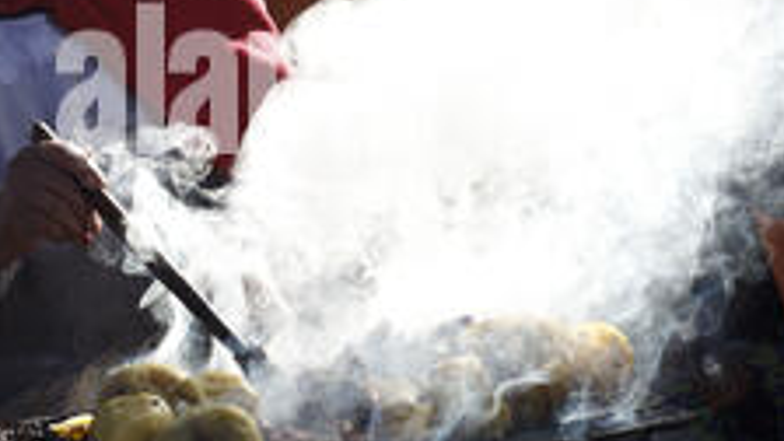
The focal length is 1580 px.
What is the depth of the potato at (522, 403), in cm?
227.7
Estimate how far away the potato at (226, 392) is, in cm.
243.6
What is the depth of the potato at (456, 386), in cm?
232.4
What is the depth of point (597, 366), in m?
2.393
